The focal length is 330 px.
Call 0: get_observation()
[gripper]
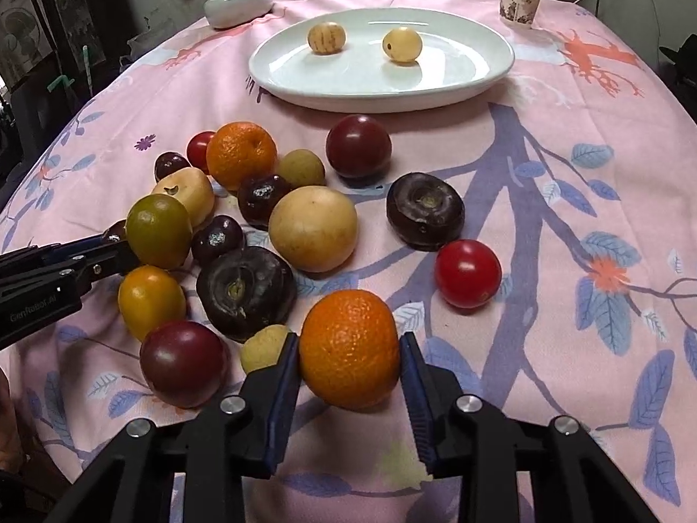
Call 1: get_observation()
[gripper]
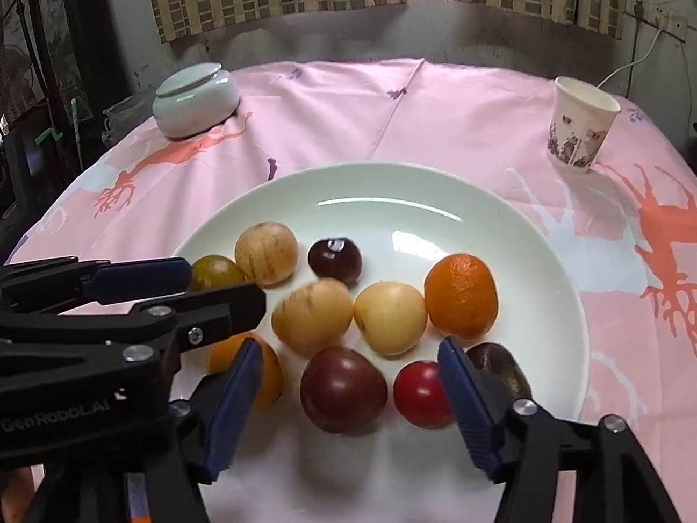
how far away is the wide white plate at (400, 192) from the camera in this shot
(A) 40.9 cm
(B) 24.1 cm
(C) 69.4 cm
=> (B) 24.1 cm
